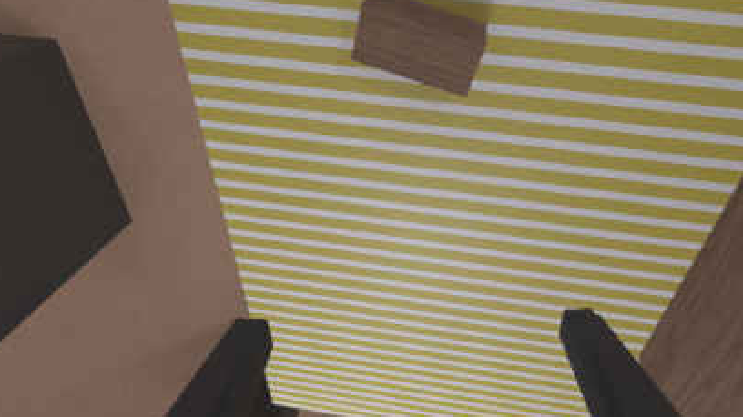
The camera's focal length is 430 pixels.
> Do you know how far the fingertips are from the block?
From the end effector fingertips to the block it is 11.3 inches.
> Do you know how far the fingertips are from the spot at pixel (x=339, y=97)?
From the end effector fingertips to the spot at pixel (x=339, y=97) it is 15.1 inches.
